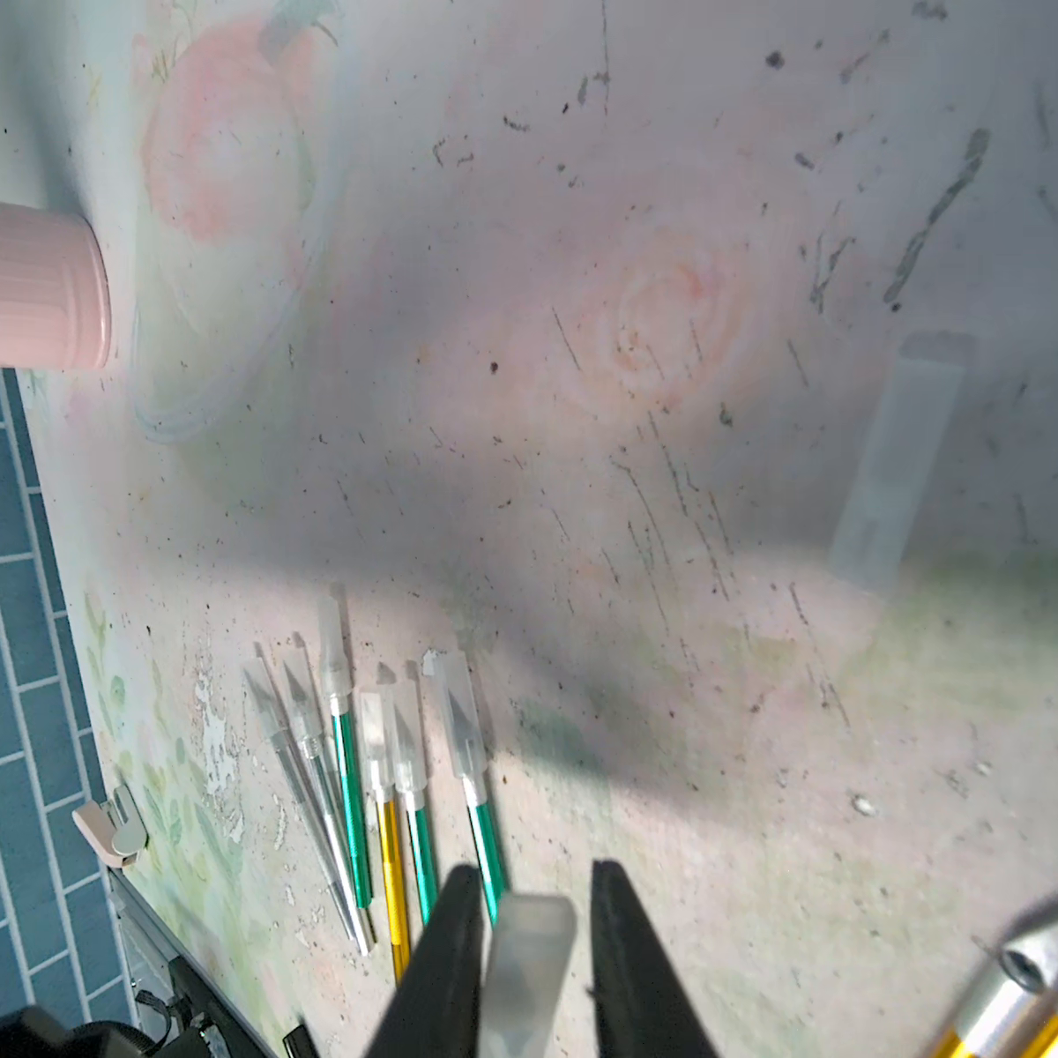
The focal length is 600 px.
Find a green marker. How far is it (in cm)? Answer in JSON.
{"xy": [335, 666], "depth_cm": 25.9}
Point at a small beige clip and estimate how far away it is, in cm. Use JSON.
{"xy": [112, 824], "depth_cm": 54.0}
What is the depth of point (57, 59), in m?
0.364
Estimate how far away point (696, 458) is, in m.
0.147
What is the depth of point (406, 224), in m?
0.196
